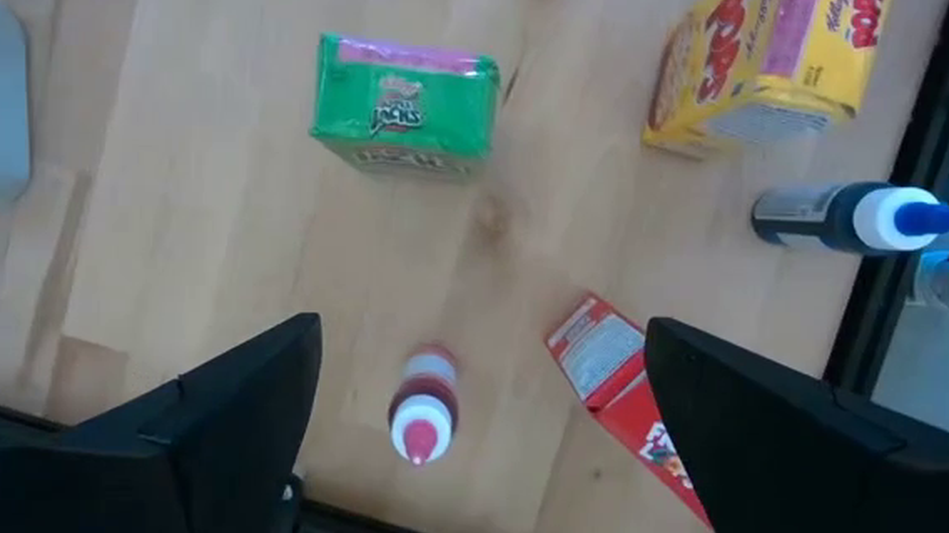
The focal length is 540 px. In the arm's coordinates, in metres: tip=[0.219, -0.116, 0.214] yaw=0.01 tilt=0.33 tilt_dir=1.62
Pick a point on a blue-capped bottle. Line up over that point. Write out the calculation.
Blue-capped bottle: pixel (844, 214)
Where the gripper would land: (454, 270)
Gap right in the picture ≈ 0.178 m
Gap up in the picture ≈ 0.031 m
Picture right, in the arm's axes = (cos(yaw), sin(yaw)) = (cos(0.01), sin(0.01)) = (1.000, 0.010)
Picture up, in the arm's axes = (-sin(yaw), cos(yaw)) = (-0.010, 1.000)
Move = gap right · picture right + gap up · picture up = 0.178 · (1.000, 0.010) + 0.031 · (-0.010, 1.000) = (0.178, 0.033) m
New position = tip + move = (0.219, -0.116) + (0.178, 0.033) = (0.397, -0.083) m
Distance to move = √(0.178² + 0.033²) = 0.181 m
Lined up before moving (within 0.02 m)? 0.181 ≥ 0.02, so no
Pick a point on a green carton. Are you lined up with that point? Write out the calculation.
Green carton: pixel (401, 106)
Where the gripper would land: (454, 270)
Gap right in the picture ≈ -0.022 m
Gap up in the picture ≈ 0.071 m
Picture right, in the arm's axes = (cos(yaw), sin(yaw)) = (cos(0.01), sin(0.01)) = (1.000, 0.010)
Picture up, in the arm's axes = (-sin(yaw), cos(yaw)) = (-0.010, 1.000)
Move = gap right · picture right + gap up · picture up = -0.022 · (1.000, 0.010) + 0.071 · (-0.010, 1.000) = (-0.023, 0.071) m
New position = tip + move = (0.219, -0.116) + (-0.023, 0.071) = (0.196, -0.045) m
Distance to move = √((-0.023)² + 0.071²) = 0.075 m
Lined up (within 0.02 m)? 0.075 ≥ 0.02, so no
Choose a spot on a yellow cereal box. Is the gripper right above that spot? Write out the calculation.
Yellow cereal box: pixel (769, 39)
Where the gripper would land: (454, 270)
Gap right in the picture ≈ 0.117 m
Gap up in the picture ≈ 0.096 m
Picture right, in the arm's axes = (cos(yaw), sin(yaw)) = (cos(0.01), sin(0.01)) = (1.000, 0.010)
Picture up, in the arm's axes = (-sin(yaw), cos(yaw)) = (-0.010, 1.000)
Move = gap right · picture right + gap up · picture up = 0.117 · (1.000, 0.010) + 0.096 · (-0.010, 1.000) = (0.116, 0.097) m
New position = tip + move = (0.219, -0.116) + (0.116, 0.097) = (0.335, -0.019) m
Distance to move = √(0.116² + 0.097²) = 0.151 m
Lined up (within 0.02 m)? 0.151 ≥ 0.02, so no
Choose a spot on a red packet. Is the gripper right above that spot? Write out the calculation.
Red packet: pixel (610, 375)
Where the gripper would land: (454, 270)
Gap right in the picture ≈ 0.061 m
Gap up in the picture ≈ -0.035 m
Picture right, in the arm's axes = (cos(yaw), sin(yaw)) = (cos(0.01), sin(0.01)) = (1.000, 0.010)
Picture up, in the arm's axes = (-sin(yaw), cos(yaw)) = (-0.010, 1.000)
Move = gap right · picture right + gap up · picture up = 0.061 · (1.000, 0.010) + (-0.035) · (-0.010, 1.000) = (0.061, -0.034) m
New position = tip + move = (0.219, -0.116) + (0.061, -0.034) = (0.280, -0.150) m
Distance to move = √(0.061² + (-0.034)²) = 0.070 m
Lined up (within 0.02 m)? 0.070 ≥ 0.02, so no
